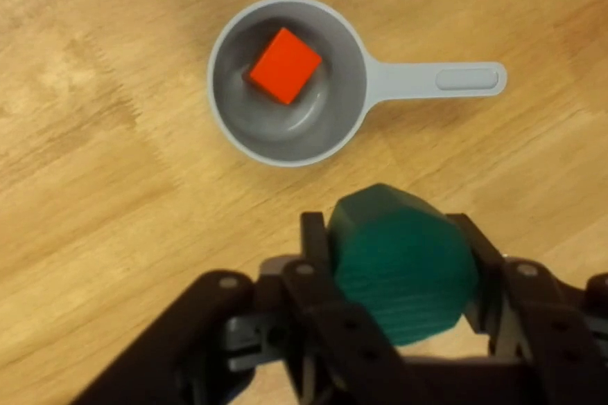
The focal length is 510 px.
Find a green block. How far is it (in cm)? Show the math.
Location: (403, 260)
Edges: (342, 199), (458, 320)
Apparent size = √((458 - 342)² + (320 - 199)²) = 168 px
True size ≈ 4.7 cm
Depth = focal length × true size / apparent size = 510 × 4.7 / 168 = 14.3 cm
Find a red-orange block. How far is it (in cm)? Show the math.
Location: (284, 66)
Edges: (266, 92), (303, 42)
Apparent size = √((303 - 266)² + (92 - 42)²) = 62 px
True size ≈ 3.5 cm
Depth = focal length × true size / apparent size = 510 × 3.5 / 62 = 28.8 cm
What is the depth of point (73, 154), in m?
0.298
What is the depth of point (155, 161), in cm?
31.0
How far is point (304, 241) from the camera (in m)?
0.144
